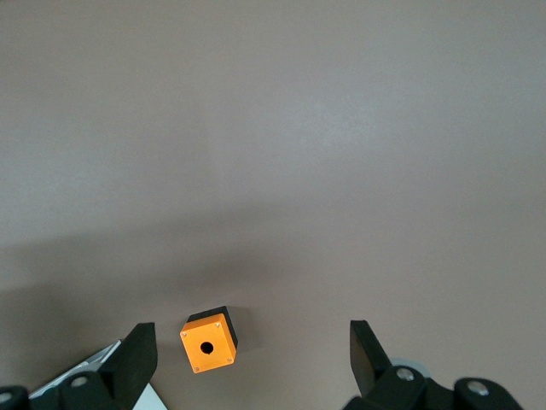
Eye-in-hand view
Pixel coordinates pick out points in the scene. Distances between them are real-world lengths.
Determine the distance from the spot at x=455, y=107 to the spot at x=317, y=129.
Roughly 23.3 centimetres
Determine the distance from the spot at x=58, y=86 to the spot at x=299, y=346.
Roughly 62.6 centimetres
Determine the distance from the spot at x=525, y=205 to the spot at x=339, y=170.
Roughly 33.1 centimetres
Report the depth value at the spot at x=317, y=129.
Roughly 55.8 centimetres
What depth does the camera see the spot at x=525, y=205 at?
Roughly 56.9 centimetres
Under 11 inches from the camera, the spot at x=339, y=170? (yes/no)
No
